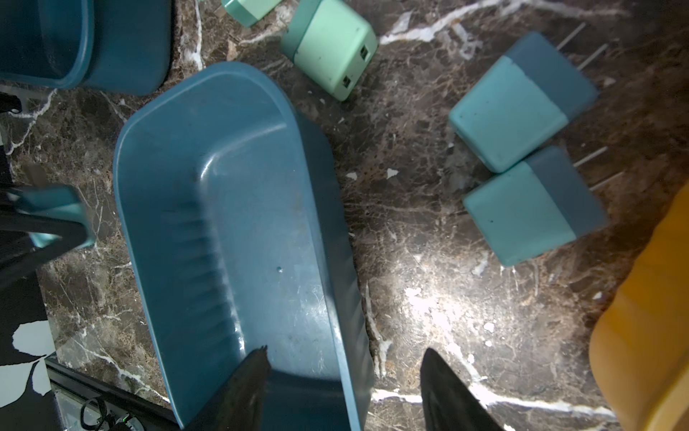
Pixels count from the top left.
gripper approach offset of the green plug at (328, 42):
10.7 cm.
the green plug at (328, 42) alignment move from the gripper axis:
0.9 cm to the left, then 11.1 cm up.
